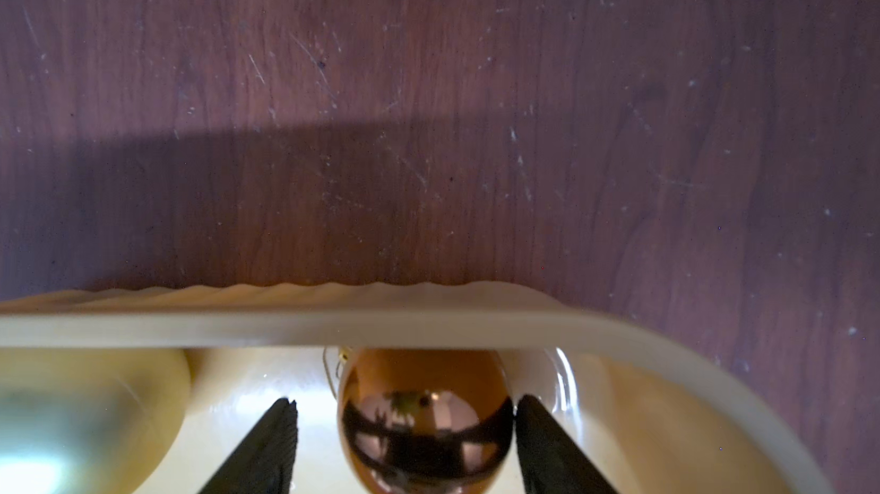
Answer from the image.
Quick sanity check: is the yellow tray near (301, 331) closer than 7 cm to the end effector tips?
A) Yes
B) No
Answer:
A
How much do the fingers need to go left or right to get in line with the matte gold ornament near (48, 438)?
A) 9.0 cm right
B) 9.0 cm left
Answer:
B
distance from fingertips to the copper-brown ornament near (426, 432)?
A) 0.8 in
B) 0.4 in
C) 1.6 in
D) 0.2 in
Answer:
A
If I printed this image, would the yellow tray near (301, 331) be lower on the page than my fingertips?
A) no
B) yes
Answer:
A
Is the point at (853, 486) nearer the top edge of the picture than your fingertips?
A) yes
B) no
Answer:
B
